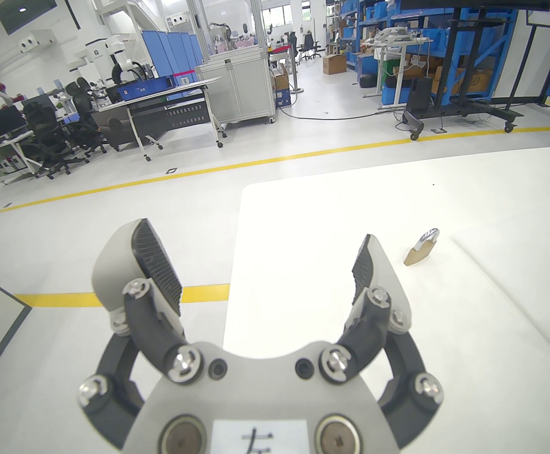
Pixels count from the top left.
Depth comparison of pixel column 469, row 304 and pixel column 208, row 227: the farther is pixel column 208, row 227.
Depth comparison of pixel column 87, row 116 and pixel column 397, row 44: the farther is pixel column 87, row 116.
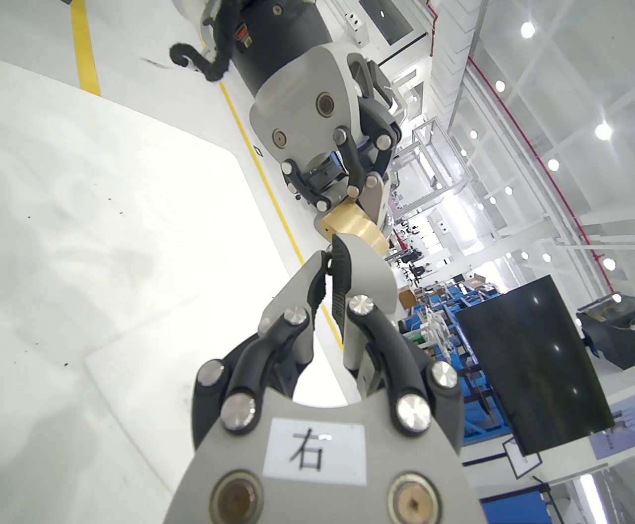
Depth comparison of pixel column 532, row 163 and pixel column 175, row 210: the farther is pixel column 532, row 163.
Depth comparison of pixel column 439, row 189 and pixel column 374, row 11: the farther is pixel column 374, row 11.
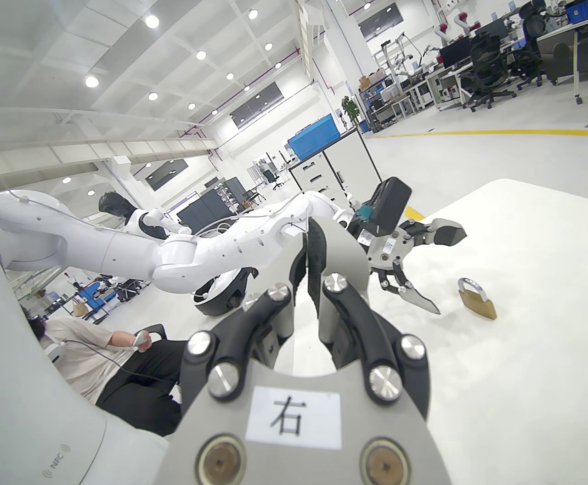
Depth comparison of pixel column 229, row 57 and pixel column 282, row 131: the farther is pixel column 282, row 131.
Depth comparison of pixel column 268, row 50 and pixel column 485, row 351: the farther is pixel column 268, row 50.
